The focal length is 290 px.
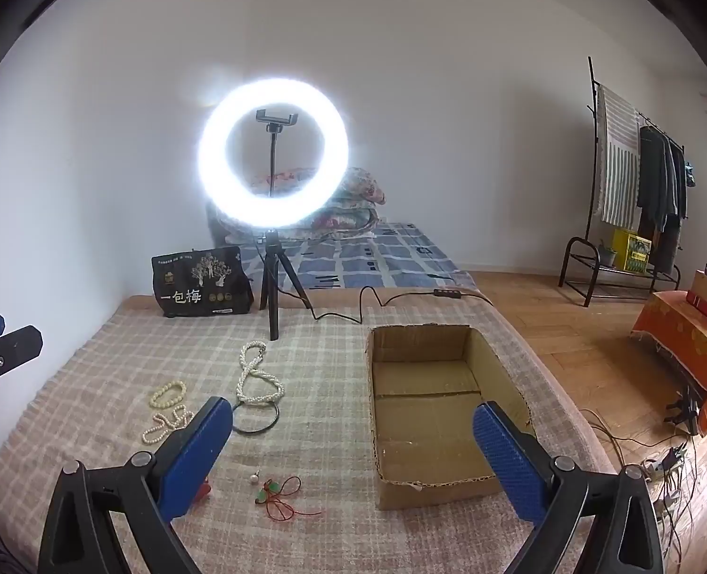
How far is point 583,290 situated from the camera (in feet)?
5.182

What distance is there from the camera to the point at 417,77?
54.83 inches

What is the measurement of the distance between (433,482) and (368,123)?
1.736 metres

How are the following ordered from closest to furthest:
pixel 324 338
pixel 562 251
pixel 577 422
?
pixel 577 422 → pixel 324 338 → pixel 562 251

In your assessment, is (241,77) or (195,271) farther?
(241,77)

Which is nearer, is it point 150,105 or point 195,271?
point 195,271

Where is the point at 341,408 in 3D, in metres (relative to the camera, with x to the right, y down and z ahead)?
(-0.016, 0.160, 0.359)

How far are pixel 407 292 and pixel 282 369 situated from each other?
0.387 metres

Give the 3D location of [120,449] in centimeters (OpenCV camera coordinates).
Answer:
(-31.5, 20.9, 24.6)

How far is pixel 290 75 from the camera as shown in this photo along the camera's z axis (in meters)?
1.382

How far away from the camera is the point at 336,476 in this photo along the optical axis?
0.262m

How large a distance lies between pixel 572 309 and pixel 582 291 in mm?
368

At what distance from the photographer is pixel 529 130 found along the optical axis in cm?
147.9

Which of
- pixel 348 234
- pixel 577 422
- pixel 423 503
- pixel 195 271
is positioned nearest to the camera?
pixel 423 503

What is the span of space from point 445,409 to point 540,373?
0.615ft

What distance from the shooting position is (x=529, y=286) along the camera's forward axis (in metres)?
1.657

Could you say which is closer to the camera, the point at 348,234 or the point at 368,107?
the point at 348,234

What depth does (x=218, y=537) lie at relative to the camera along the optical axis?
0.581 ft

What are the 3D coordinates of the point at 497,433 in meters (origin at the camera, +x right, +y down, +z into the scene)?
(0.049, 0.048, 0.080)

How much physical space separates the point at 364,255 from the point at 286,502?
90.7 centimetres

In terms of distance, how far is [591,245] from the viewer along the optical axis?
4.340 feet

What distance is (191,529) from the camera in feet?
0.586

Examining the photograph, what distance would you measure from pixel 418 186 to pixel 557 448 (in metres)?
1.645
